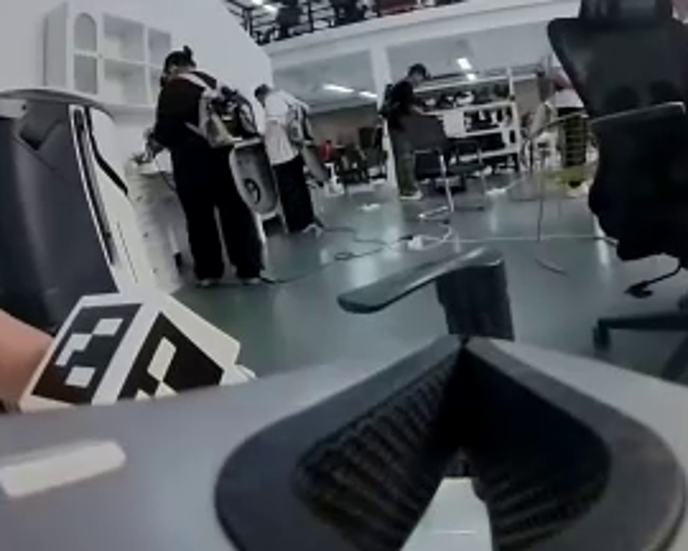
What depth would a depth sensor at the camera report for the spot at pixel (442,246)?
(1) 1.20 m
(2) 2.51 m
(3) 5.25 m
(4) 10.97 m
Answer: 2
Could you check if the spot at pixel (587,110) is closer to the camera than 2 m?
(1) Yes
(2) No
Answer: 1
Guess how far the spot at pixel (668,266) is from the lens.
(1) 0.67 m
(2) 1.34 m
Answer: 2
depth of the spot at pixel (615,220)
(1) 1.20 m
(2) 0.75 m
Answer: 2
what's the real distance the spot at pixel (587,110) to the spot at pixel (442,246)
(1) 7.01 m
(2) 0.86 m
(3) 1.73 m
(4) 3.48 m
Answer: 3
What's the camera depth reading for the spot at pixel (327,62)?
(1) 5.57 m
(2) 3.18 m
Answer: 1
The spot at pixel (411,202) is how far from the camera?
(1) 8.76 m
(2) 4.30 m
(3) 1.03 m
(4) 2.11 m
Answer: 2
